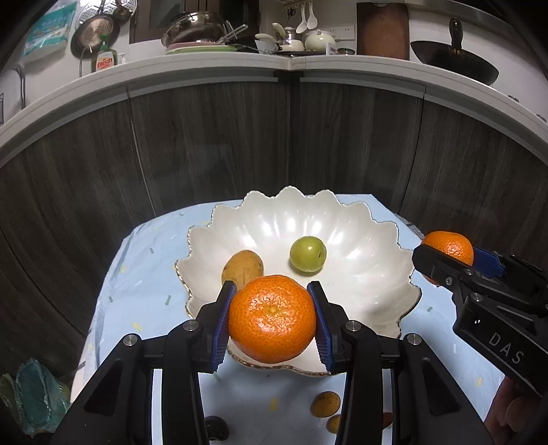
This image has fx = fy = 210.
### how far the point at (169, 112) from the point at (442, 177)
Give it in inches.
23.4 inches.

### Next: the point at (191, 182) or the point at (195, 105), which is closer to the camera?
The point at (195, 105).

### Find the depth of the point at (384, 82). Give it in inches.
12.8 inches.

